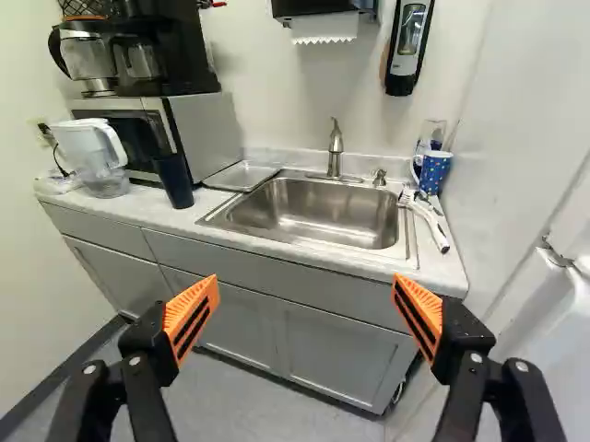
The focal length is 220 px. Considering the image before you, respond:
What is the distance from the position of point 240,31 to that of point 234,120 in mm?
321

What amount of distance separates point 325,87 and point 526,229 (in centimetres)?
80.7

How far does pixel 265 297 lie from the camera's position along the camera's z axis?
2.230ft

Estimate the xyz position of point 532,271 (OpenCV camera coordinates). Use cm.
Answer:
(29.3, 5.3, 27.5)

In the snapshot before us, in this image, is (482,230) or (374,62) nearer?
(482,230)

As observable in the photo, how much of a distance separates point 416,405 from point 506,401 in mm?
667

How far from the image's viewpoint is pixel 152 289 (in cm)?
90.2

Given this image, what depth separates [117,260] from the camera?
0.862m

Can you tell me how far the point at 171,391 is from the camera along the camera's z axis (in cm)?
94.1

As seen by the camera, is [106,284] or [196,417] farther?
[106,284]

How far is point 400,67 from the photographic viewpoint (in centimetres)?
67.0

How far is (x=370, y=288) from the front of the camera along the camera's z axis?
20.60 inches

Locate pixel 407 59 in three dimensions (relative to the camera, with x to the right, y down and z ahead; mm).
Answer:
(311, -517, 655)

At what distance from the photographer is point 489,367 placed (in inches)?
3.93

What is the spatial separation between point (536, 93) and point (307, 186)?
26.81 inches

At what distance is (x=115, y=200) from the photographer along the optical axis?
78.8cm

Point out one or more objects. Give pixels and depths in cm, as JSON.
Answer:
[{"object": "pitcher", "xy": [97, 157], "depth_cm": 69.6}, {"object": "dark blue tumbler", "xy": [173, 181], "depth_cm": 67.2}, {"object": "handle", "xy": [416, 169], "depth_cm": 81.4}, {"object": "faucet", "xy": [335, 152], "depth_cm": 88.9}, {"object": "white-handled brush", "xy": [426, 215], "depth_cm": 64.0}, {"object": "flat metal tray", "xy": [241, 175], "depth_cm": 94.4}]

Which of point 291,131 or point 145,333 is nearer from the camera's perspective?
point 145,333
